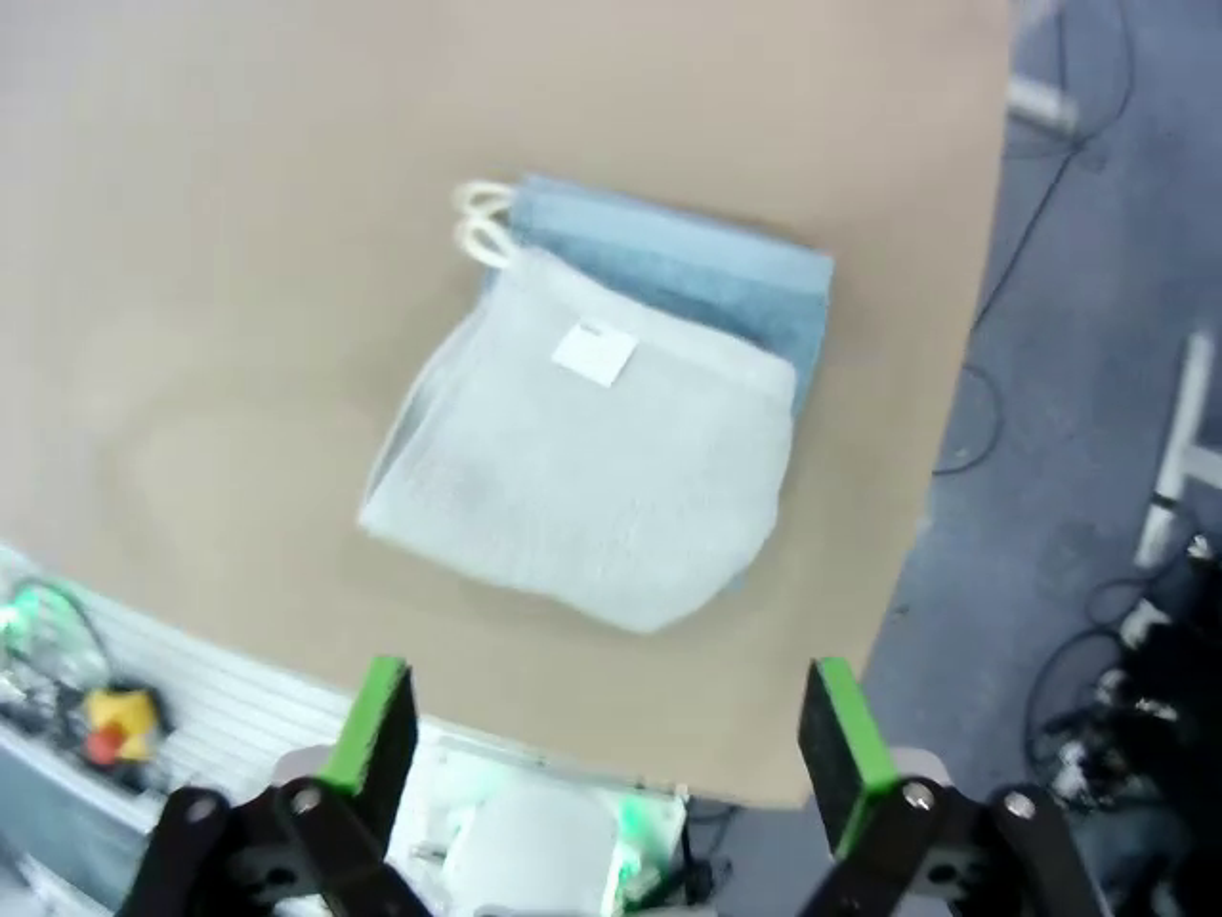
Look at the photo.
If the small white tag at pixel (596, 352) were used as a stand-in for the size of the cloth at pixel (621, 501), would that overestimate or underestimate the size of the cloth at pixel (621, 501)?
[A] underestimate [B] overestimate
A
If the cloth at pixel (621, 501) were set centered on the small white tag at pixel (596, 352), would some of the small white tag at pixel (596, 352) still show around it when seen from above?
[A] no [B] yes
A
